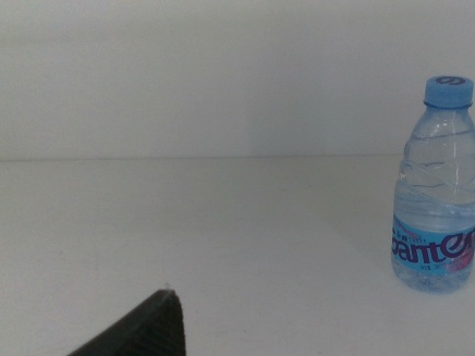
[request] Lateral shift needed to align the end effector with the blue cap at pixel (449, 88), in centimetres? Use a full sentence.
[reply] Seen from the wrist camera, the blue cap at pixel (449, 88) is offset from the fingertips by 9.0 cm right.
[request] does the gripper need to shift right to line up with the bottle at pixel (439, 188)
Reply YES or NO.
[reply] YES
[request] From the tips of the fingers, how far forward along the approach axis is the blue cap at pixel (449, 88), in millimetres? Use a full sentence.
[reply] The axial distance from the jaws to the blue cap at pixel (449, 88) is 241 mm.
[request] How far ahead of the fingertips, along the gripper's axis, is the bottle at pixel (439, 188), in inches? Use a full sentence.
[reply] Moving straight along its axis, the tool tip reaches the level of the bottle at pixel (439, 188) after 9.5 in.
